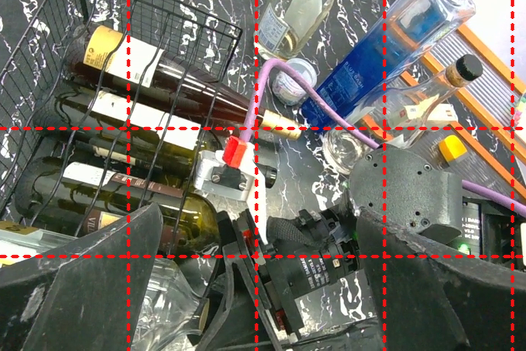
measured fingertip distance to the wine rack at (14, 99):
42.9cm
